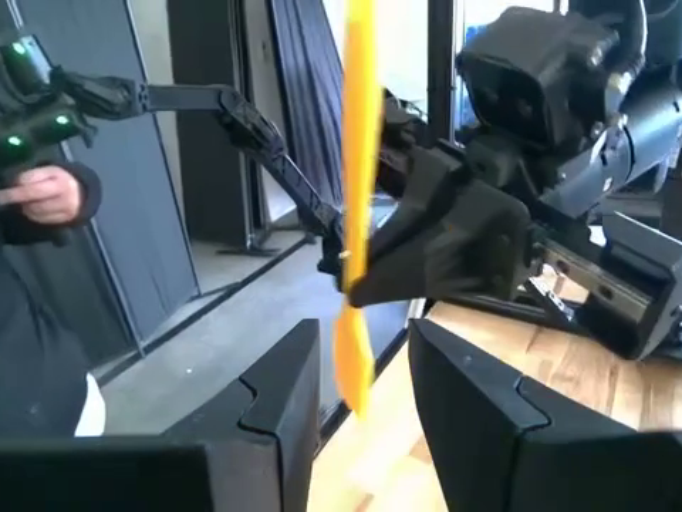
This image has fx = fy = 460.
Q1. How far do the arm's fingertips sit from the held utensil near [358, 214]?
A1. Looks like 3.4 in.

